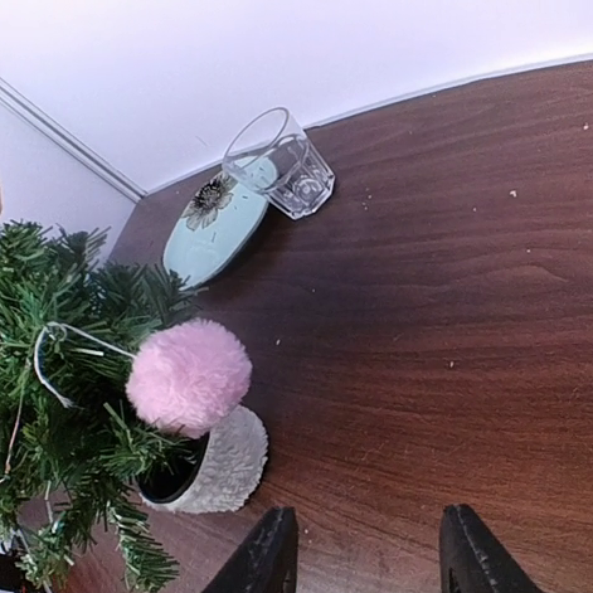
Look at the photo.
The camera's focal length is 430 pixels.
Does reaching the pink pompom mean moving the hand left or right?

Left.

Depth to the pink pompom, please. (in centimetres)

~16.8 cm.

